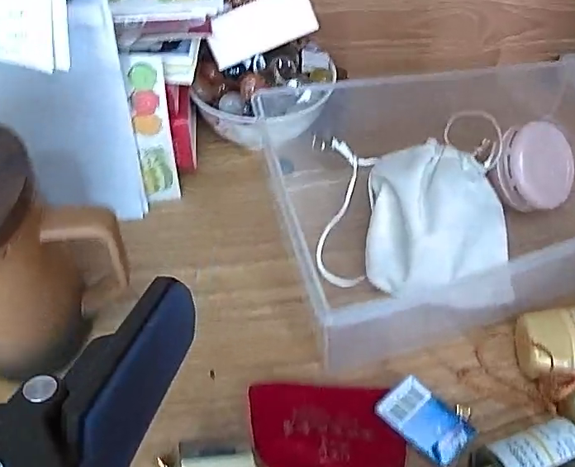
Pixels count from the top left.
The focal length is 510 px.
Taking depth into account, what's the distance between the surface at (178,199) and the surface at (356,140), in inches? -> 5.2 inches
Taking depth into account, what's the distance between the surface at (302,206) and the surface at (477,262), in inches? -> 4.9 inches
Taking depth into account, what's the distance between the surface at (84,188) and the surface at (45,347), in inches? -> 4.6 inches
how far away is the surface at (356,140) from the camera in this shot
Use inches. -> 13.9 inches
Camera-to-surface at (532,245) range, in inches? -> 12.5 inches
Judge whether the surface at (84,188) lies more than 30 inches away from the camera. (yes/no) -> no
